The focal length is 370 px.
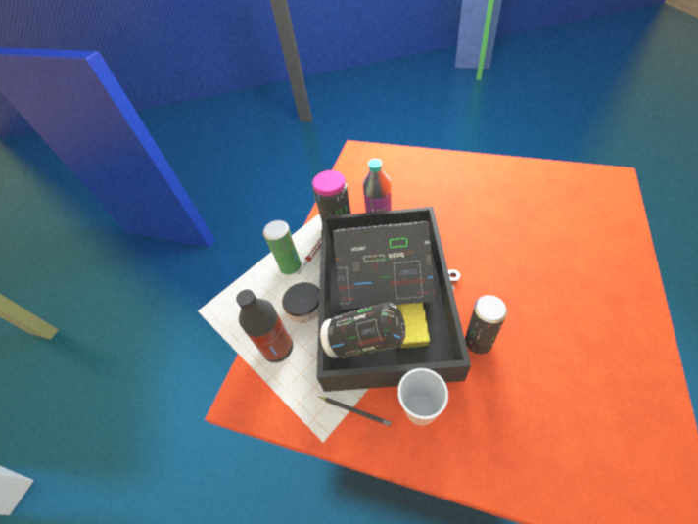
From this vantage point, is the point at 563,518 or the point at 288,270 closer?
the point at 563,518

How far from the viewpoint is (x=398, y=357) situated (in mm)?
704

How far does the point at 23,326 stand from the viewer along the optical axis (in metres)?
1.606

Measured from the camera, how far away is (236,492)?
1.217 metres

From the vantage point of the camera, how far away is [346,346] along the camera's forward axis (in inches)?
24.80

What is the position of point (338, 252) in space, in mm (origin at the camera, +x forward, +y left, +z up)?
(716, 20, 19)

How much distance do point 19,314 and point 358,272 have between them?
1584 mm

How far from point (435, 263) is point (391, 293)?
6.39 inches

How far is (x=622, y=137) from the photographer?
2.042 meters

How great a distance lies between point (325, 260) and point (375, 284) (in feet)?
0.424

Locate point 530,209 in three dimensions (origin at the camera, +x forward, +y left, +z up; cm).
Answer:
(89.4, -45.3, 13.2)

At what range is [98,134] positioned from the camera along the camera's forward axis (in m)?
1.432

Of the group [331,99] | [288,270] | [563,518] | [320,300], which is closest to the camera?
[563,518]

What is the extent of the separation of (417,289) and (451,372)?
167mm

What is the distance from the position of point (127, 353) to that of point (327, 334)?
4.299 feet

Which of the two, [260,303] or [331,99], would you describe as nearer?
[260,303]

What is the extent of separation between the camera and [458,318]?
0.658 m

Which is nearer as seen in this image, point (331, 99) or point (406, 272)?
point (406, 272)

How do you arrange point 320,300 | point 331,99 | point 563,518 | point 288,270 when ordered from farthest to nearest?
point 331,99 → point 288,270 → point 320,300 → point 563,518

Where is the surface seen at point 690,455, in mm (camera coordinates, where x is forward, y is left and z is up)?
(553, -530, -301)

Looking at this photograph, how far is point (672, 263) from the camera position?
151.7 cm

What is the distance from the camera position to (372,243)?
70.9cm

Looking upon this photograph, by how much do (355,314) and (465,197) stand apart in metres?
0.501
